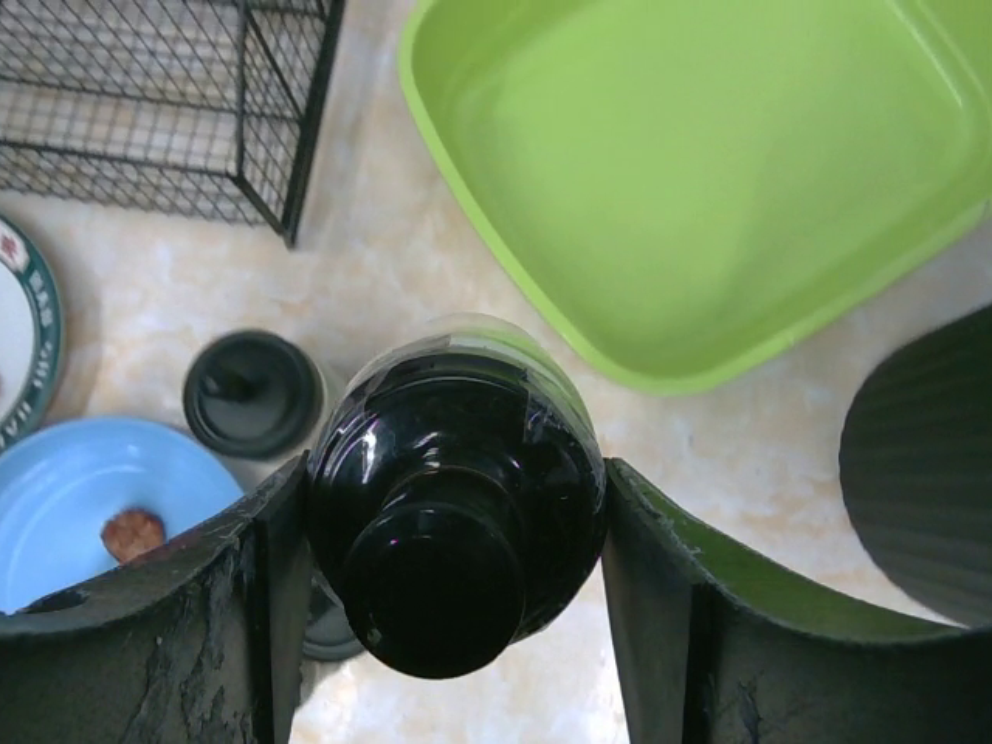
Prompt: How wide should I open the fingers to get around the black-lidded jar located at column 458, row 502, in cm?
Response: Around 5.7 cm across.

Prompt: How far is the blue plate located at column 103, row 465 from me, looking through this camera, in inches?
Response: The depth is 16.0 in.

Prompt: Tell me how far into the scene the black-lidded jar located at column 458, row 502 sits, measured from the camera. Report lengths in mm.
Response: Looks like 102 mm.

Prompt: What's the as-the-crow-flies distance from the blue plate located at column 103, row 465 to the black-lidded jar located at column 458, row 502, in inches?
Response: That's roughly 15.0 in.

